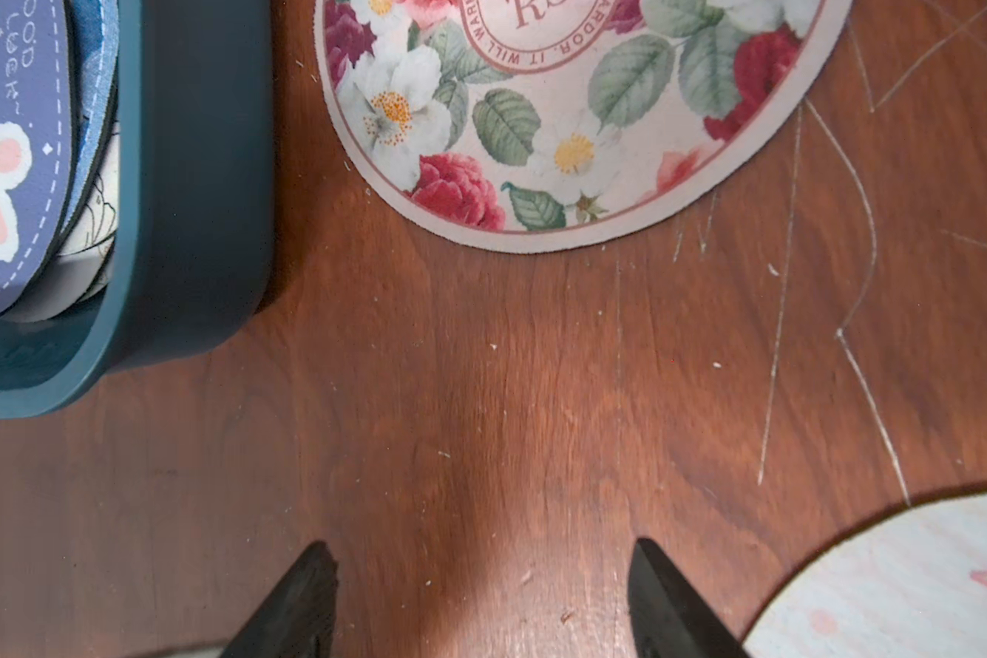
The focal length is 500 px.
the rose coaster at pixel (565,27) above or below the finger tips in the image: above
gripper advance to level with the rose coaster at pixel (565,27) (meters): 0.114
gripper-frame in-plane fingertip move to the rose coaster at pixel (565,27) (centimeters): 2.3 to the right, 8.7 up
